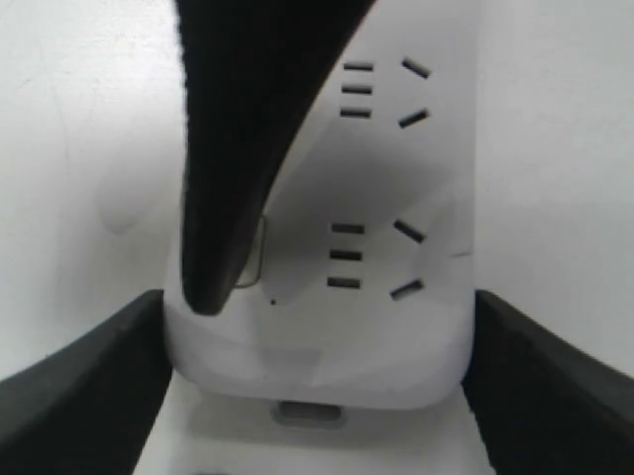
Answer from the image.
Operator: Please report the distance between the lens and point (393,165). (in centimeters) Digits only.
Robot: 11.5
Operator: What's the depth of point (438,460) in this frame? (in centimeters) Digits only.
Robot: 12.8
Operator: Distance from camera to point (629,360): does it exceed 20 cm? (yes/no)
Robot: no
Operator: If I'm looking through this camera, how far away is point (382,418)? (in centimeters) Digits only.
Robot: 13.1
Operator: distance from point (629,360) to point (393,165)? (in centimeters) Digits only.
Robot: 8.7
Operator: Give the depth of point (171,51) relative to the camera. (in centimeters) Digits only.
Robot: 15.9
